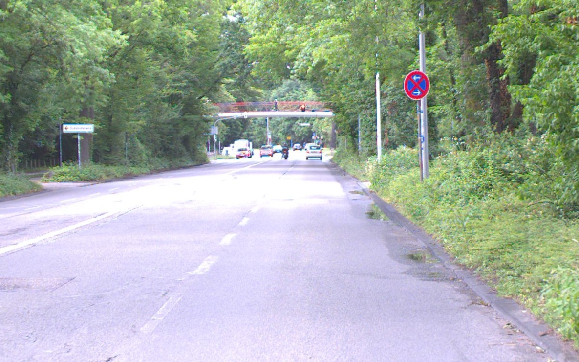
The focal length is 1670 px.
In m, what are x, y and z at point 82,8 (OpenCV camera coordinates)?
(-7.26, -6.03, 58.94)

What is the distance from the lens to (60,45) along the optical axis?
2458 inches

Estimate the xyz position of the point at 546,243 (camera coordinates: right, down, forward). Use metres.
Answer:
(2.70, 0.65, 17.51)

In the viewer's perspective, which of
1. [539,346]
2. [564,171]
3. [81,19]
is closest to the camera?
[539,346]

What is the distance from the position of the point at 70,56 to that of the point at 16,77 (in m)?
2.15

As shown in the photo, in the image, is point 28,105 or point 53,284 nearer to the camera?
point 53,284

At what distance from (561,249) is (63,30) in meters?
47.3

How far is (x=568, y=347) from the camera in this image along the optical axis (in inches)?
466

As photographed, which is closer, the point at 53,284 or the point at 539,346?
the point at 539,346

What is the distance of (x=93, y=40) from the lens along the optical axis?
214ft

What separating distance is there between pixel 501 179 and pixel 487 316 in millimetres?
11113

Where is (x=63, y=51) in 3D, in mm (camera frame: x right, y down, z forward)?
(-8379, -4769, 62283)

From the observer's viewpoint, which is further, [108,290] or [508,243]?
[508,243]

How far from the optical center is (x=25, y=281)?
18238 mm

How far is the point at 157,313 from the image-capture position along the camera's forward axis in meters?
15.0

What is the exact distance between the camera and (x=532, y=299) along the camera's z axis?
15.1 metres

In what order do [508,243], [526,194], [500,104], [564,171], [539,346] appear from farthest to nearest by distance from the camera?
[500,104] → [526,194] → [564,171] → [508,243] → [539,346]

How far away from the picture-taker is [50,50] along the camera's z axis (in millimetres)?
61901

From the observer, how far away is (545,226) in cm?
1863

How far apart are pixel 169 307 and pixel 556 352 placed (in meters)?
4.70

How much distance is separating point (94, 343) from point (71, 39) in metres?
50.0

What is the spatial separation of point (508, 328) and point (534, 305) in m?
0.91

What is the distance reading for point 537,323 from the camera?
1343 centimetres
